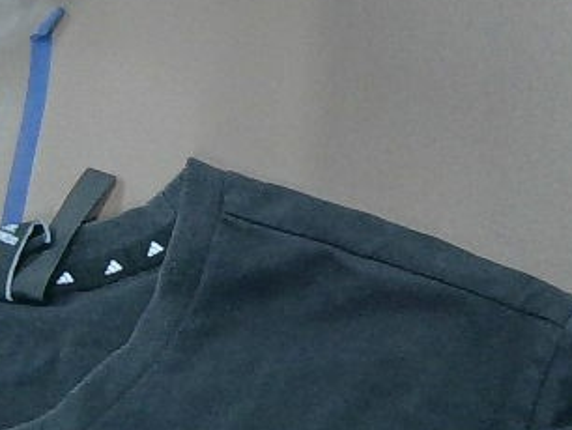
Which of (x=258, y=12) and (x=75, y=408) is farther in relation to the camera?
(x=258, y=12)

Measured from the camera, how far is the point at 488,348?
0.870ft

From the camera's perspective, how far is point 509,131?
290 mm

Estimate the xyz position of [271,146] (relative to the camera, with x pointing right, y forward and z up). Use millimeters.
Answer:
(-5, 322, 25)

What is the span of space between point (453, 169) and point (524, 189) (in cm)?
2.5

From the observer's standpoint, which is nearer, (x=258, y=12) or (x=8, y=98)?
(x=258, y=12)

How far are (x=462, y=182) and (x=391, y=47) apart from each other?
0.195 feet

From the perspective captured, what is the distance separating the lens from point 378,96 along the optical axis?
1.026 feet

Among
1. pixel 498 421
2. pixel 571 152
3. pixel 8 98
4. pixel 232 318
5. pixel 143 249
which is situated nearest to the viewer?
pixel 498 421

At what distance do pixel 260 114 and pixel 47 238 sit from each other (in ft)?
0.309

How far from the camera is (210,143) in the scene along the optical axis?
13.10 inches

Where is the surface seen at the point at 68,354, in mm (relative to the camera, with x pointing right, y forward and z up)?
(-81, 322, -52)

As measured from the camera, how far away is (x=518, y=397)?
0.256 metres

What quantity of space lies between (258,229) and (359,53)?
0.075 meters

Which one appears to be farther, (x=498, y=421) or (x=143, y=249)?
(x=143, y=249)

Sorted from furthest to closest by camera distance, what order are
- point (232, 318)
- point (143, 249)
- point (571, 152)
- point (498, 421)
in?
1. point (143, 249)
2. point (232, 318)
3. point (571, 152)
4. point (498, 421)

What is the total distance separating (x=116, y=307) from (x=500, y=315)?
13.9 centimetres

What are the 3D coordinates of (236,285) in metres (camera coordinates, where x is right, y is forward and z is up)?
(-0.017, 0.302, -0.025)

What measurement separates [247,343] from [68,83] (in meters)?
0.142

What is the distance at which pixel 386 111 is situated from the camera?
0.310 m

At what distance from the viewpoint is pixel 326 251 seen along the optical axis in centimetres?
29.3

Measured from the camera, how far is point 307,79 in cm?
32.5

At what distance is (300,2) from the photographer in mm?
337
